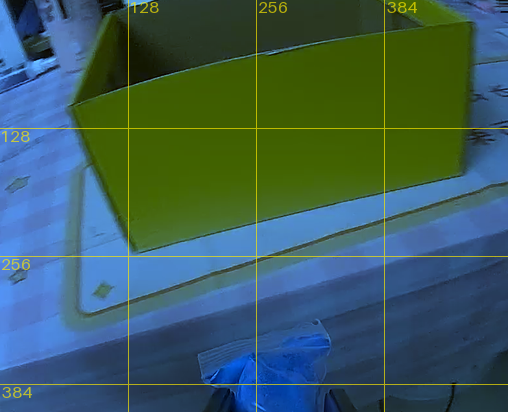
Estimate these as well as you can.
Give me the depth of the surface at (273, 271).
29.7 cm or so.

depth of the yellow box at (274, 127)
The yellow box at (274, 127) sits about 28.8 cm away.

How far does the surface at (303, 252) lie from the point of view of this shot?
Maybe 30.6 cm.

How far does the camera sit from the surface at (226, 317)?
Looks like 28.3 cm.

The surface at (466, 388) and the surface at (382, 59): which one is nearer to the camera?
The surface at (382, 59) is nearer.

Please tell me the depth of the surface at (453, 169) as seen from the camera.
It's roughly 33.1 cm from the lens.

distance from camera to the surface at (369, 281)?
That's 28.9 cm.

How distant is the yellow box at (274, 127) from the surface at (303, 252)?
Best guess: 8.0 cm.

